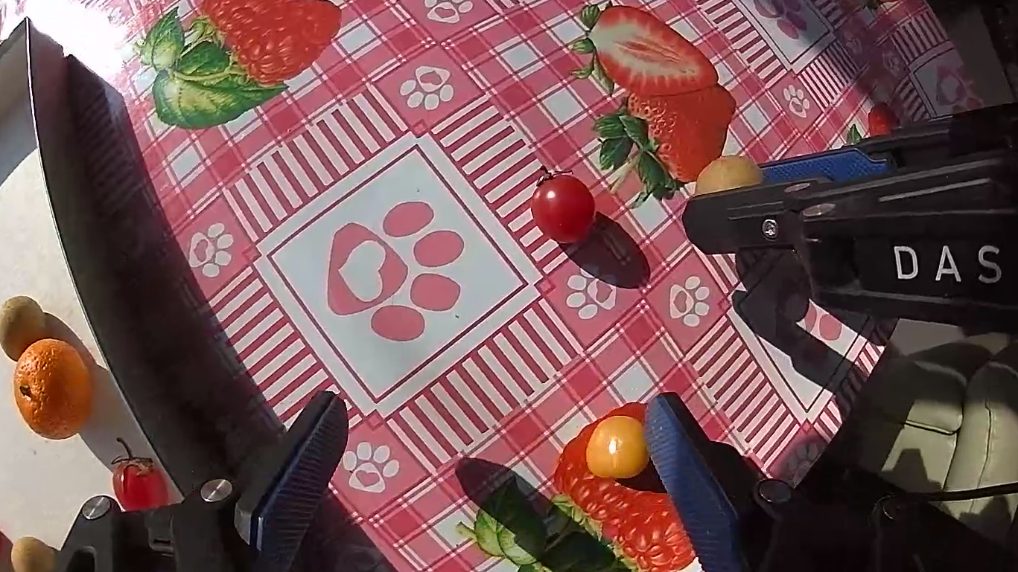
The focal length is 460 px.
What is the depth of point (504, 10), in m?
0.165
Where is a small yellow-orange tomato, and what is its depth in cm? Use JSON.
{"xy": [616, 452], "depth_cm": 14.1}
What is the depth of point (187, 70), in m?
0.143
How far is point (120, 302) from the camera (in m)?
0.123
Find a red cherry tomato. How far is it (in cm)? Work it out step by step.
Pixel: (562, 204)
Endpoints: (535, 192), (592, 223)
Apparent span = sqrt((592 - 535)^2 + (223 - 192)^2) = 65 px
Real span: about 2.0 cm
Distance = focal length * real span / apparent span = 460 * 2.0 / 65 = 14.2 cm
